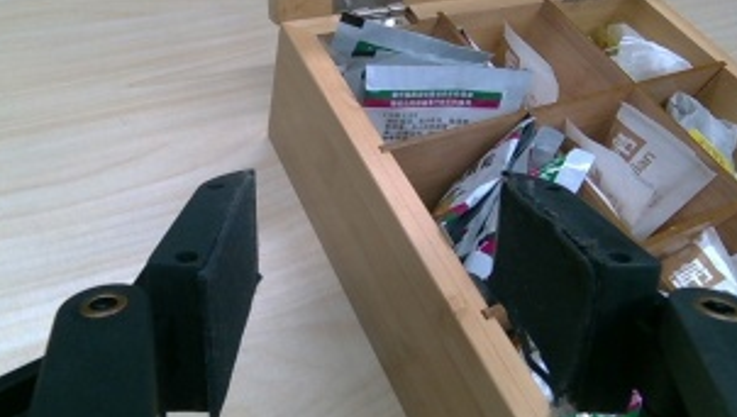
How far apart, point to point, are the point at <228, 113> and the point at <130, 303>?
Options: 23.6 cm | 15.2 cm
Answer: 23.6 cm
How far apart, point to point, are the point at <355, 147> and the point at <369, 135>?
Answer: 0.8 cm
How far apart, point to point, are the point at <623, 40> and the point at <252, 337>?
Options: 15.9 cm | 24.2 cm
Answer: 24.2 cm
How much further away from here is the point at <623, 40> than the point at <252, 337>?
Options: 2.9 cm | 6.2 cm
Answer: 6.2 cm
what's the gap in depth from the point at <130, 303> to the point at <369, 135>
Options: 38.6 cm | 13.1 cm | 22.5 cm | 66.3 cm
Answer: 13.1 cm
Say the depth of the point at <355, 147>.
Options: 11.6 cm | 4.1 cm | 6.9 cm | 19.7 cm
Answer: 19.7 cm
